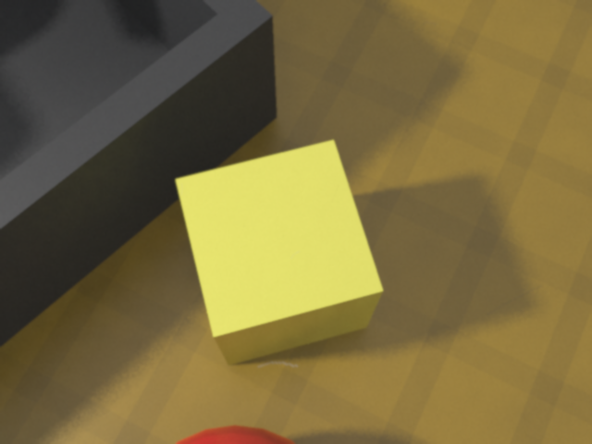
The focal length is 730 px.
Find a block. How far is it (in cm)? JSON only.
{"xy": [279, 252], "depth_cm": 24.4}
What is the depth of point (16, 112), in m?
0.324
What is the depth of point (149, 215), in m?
0.303
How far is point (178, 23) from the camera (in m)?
0.298
